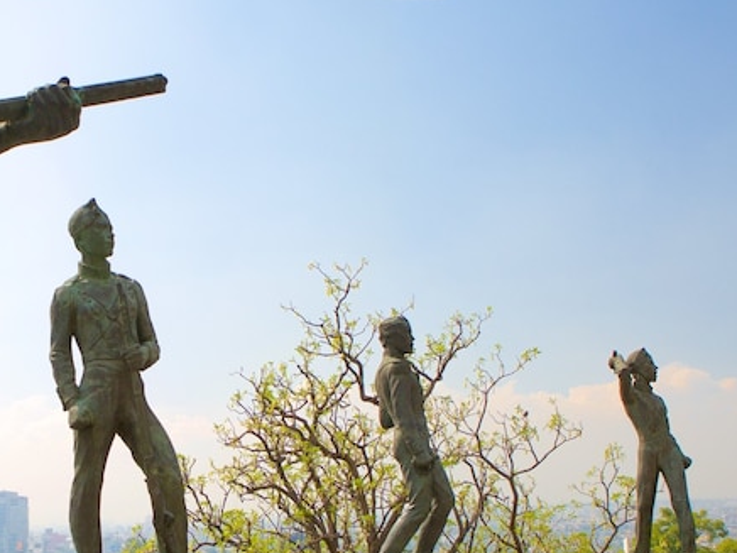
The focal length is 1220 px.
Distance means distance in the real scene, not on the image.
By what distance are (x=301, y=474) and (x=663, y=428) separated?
26.9 feet

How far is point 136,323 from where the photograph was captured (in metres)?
6.46

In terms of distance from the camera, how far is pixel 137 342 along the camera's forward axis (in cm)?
643

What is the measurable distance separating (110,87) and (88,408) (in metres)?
3.26

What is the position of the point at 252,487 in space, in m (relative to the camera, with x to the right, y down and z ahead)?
(-1.86, 3.38, 19.52)

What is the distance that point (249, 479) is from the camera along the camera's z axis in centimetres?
1955

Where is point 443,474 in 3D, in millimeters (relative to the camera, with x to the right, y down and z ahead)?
(577, 1576, 9970)

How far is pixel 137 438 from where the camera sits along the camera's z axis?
636 cm

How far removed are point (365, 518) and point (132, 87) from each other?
16.5m

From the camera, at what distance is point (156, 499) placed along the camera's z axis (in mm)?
6240

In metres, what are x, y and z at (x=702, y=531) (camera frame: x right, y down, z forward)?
(13.74, 10.71, 54.18)

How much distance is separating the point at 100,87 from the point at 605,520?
20.4 metres

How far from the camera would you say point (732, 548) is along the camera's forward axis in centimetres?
5507

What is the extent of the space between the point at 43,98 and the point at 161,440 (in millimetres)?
3754

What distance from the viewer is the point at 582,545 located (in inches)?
867

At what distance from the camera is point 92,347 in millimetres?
6271

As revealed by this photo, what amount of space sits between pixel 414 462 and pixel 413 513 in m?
0.39

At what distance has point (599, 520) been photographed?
22.6 m
